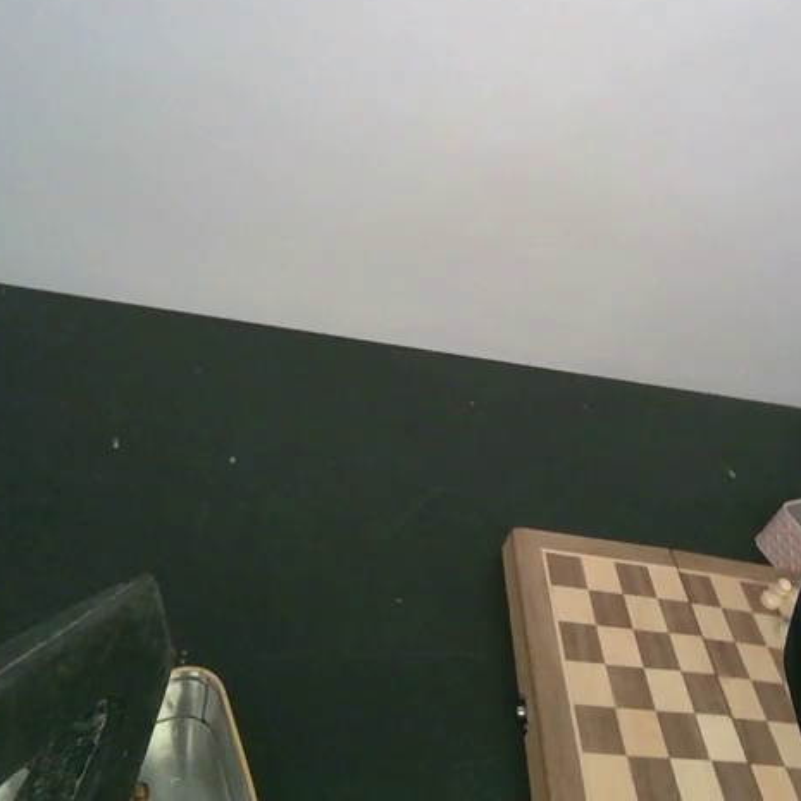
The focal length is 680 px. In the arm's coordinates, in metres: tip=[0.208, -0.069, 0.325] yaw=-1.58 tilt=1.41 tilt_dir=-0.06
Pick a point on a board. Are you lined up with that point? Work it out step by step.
Board: at (655, 696)
Spot straight below the gripper: below the picture
Gap right in the picture: about 0.219 m
Gap up in the picture: about 0.194 m
Picture right, in the arm's axes = (cos(yaw), sin(yaw)) = (cos(-1.58), sin(-1.58)) = (-0.009, -1.000)
Picture up, in the arm's axes = (-sin(yaw), cos(yaw)) = (1.000, -0.009)
Move = gap right * picture right + gap up * picture up = 0.219 * (-0.009, -1.000) + 0.194 * (1.000, -0.009) = (0.192, -0.221) m
New position = tip + move = (0.208, -0.069) + (0.192, -0.221) = (0.400, -0.290) m
Distance to move = sqrt(0.192^2 + (-0.221)^2) = 0.293 m
Lined up (within 0.02 m)? 0.293 >= 0.02, so no
